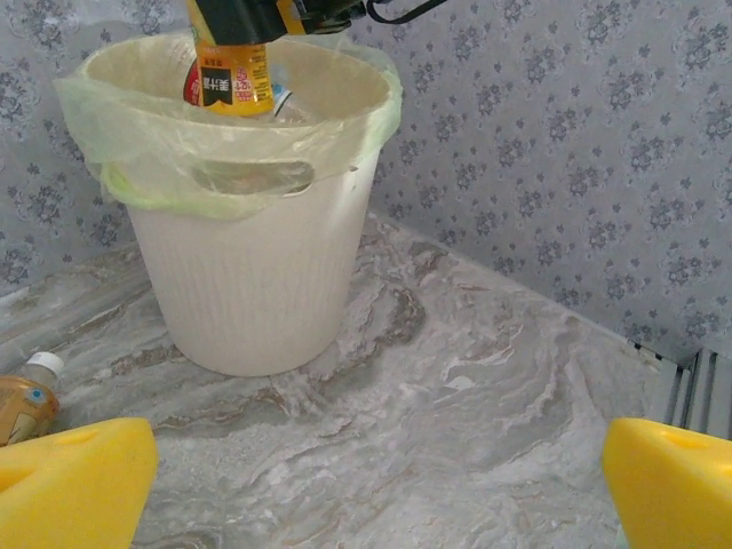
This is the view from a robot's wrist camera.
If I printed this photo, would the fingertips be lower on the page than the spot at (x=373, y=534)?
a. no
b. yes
a.
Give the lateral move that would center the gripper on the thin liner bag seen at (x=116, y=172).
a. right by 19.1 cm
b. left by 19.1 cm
b.
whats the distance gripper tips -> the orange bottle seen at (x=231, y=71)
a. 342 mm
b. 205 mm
a.
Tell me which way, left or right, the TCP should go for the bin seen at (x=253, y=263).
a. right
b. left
b.
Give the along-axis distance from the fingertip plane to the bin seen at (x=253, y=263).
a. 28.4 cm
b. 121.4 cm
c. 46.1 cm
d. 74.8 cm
a.
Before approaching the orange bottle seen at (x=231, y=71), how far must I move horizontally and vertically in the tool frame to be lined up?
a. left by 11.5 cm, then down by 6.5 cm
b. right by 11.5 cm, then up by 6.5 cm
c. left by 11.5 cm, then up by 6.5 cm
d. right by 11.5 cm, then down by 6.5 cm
c.
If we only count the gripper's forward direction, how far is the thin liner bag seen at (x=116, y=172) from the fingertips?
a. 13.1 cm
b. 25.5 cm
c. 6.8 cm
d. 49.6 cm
b.
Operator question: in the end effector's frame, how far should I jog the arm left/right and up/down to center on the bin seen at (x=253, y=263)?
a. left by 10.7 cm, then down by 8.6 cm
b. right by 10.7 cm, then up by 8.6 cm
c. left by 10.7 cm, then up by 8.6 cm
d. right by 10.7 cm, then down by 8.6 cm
a.
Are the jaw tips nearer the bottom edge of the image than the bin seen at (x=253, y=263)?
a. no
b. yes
b.
